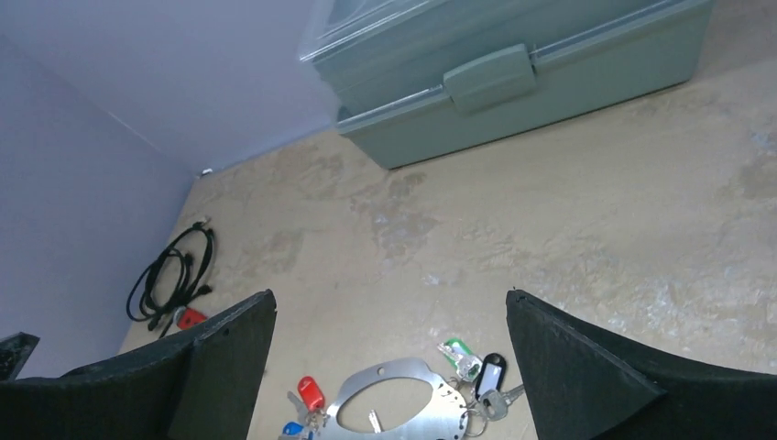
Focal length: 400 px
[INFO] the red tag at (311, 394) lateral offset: 95 mm left
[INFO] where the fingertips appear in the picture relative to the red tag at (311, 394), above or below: above
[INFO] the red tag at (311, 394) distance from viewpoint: 459 mm
